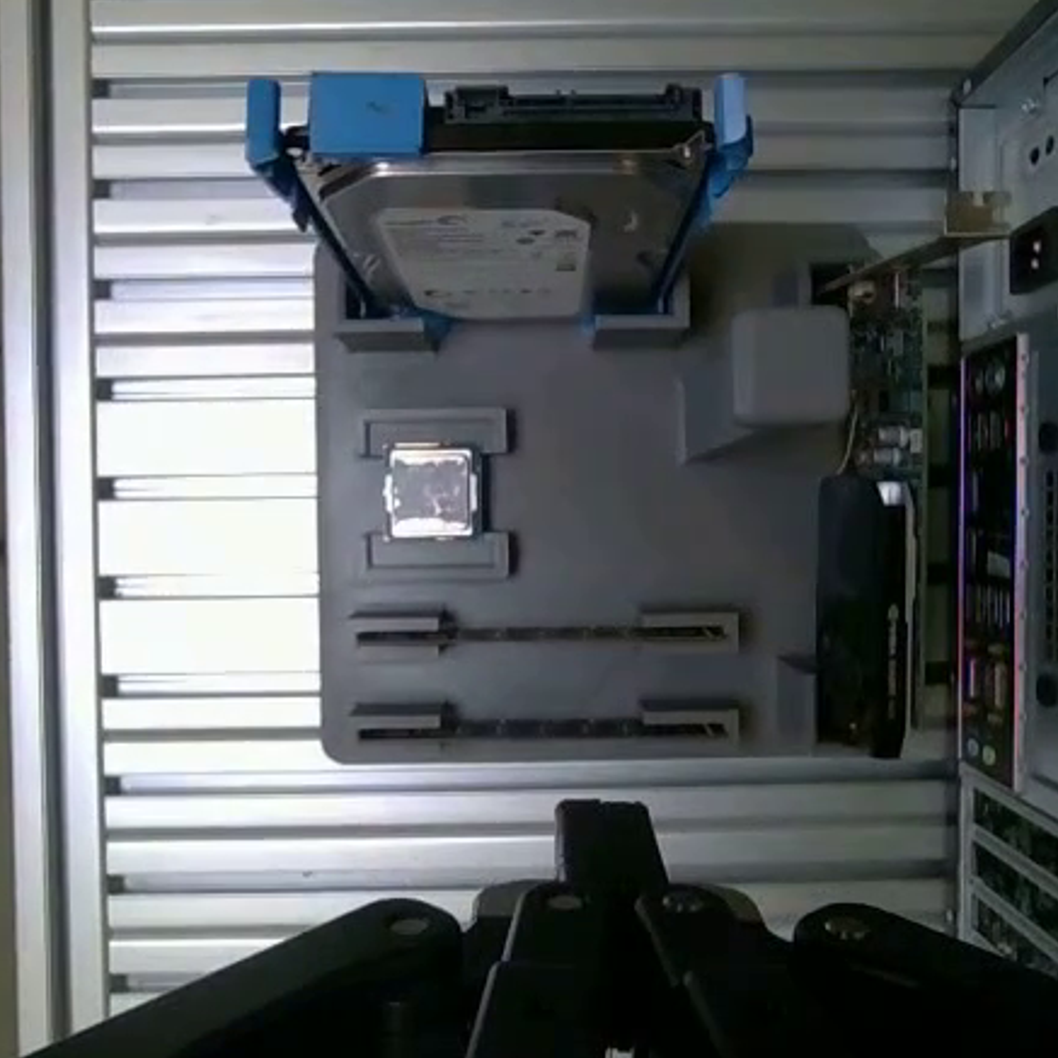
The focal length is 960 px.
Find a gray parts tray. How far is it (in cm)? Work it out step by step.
Position in the image: (623, 611)
Opposite edges: (578, 330), (578, 756)
Apparent size = 756 - 330 = 426 px
Actual size ≈ 16.4 cm
Depth = focal length × actual size / apparent size = 960 × 16.4 / 426 = 37.0 cm
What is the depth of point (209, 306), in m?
0.376
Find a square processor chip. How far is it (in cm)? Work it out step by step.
Position in the image: (429, 483)
Opposite edges: (386, 492), (478, 492)
Apparent size = 478 - 386 = 92 px
Actual size ≈ 3.4 cm
Depth = focal length × actual size / apparent size = 960 × 3.4 / 92 = 35.5 cm
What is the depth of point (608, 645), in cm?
36.9
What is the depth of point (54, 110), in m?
0.375
